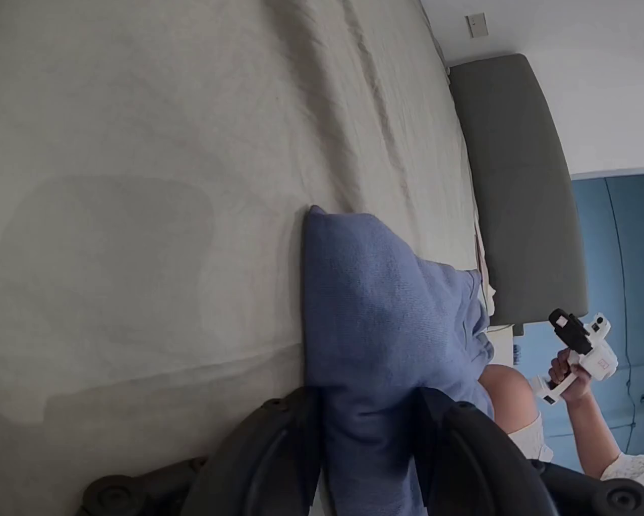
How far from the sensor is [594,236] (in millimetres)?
3499

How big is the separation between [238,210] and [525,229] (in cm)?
133.8

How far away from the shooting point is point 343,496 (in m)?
0.09

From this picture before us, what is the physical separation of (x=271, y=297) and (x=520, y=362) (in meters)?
5.80

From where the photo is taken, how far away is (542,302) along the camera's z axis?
976 mm

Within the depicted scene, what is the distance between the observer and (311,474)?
85 millimetres

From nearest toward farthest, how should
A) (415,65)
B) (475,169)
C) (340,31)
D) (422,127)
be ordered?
1. (340,31)
2. (422,127)
3. (415,65)
4. (475,169)

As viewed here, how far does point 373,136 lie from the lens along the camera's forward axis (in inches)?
6.60

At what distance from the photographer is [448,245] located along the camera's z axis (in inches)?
14.37

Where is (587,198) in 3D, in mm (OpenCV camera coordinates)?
(4746, -1161, 3596)

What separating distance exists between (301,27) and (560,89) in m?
1.76

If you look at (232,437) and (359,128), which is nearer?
(232,437)

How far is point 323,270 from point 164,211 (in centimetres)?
5.8

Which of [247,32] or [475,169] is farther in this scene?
[475,169]

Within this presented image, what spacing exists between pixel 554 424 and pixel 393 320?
513.4cm

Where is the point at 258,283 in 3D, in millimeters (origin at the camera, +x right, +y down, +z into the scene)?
(-18, 7, 83)

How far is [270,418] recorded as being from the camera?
0.245ft

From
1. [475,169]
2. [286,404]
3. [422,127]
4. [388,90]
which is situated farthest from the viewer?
[475,169]

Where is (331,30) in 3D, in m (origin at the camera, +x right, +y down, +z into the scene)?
(-0.001, -0.133, 0.134)

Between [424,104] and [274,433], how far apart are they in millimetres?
444

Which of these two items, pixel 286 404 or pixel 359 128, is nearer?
pixel 286 404

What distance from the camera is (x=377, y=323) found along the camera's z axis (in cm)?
9.9

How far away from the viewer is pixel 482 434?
59mm
